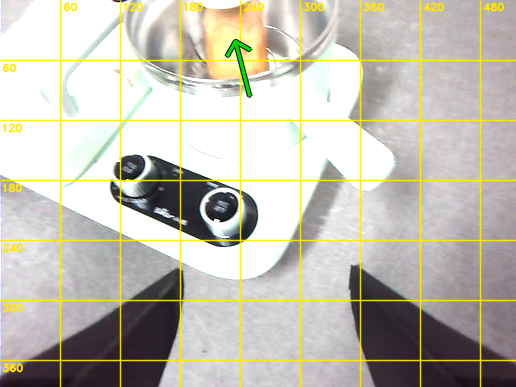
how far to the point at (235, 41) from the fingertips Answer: 19.9 cm
